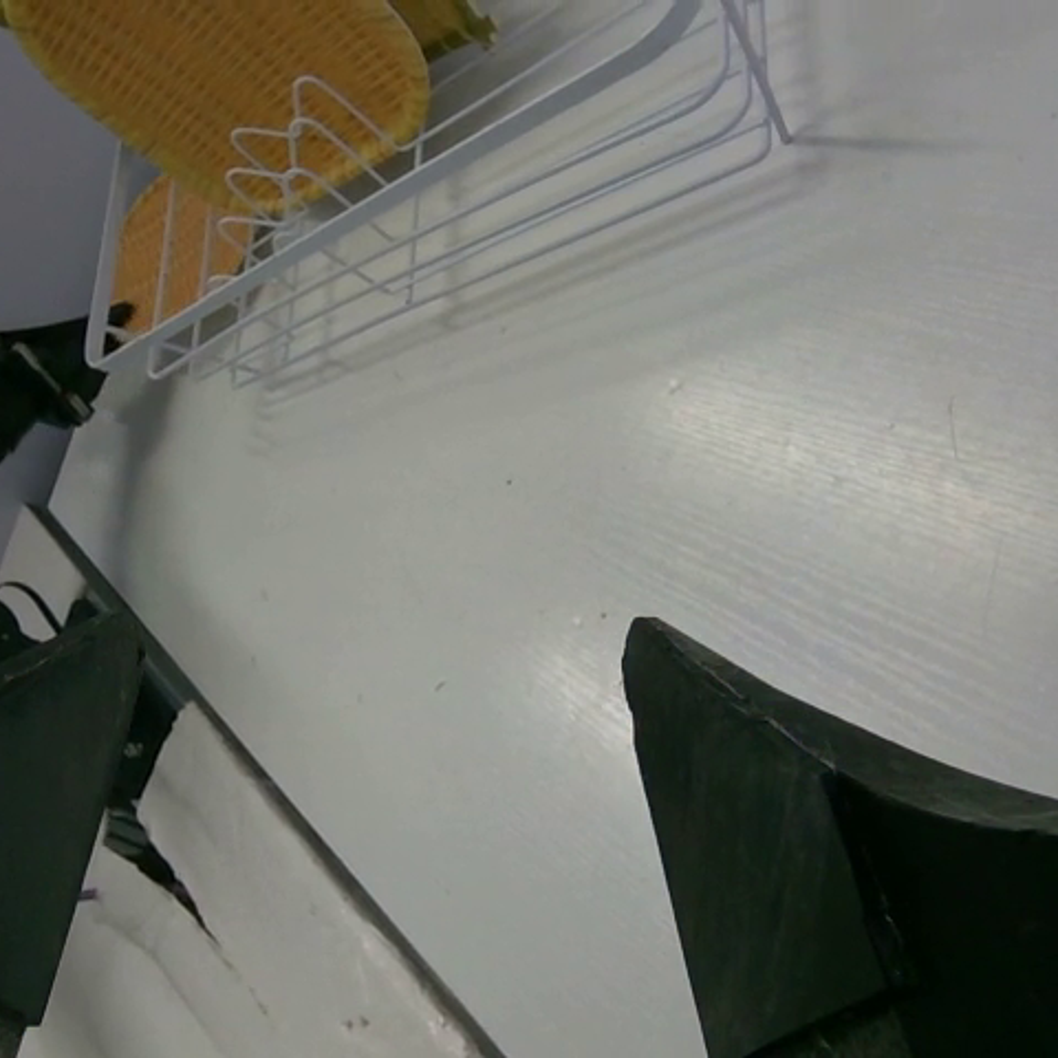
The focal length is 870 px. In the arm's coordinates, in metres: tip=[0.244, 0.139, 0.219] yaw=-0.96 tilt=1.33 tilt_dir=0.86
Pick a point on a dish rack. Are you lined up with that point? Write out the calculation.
Dish rack: at (673, 98)
Where the gripper would land, going straight down: (841, 729)
Gap right in the picture ≈ -0.022 m
Gap up in the picture ≈ 0.275 m
Picture right, in the arm's axes = (cos(yaw), sin(yaw)) = (cos(-0.96), sin(-0.96)) = (0.574, -0.819)
Picture up, in the arm's axes = (-sin(yaw), cos(yaw)) = (0.819, 0.574)
Move = gap right × picture right + gap up × picture up = -0.022 × (0.574, -0.819) + 0.275 × (0.819, 0.574) = (0.213, 0.176) m
Target = tip + move = (0.244, 0.139) + (0.213, 0.176) = (0.457, 0.315) m
Distance to move = √(0.213² + 0.176²) = 0.276 m
Lined up (within 0.02 m)? 0.276 ≥ 0.02, so no
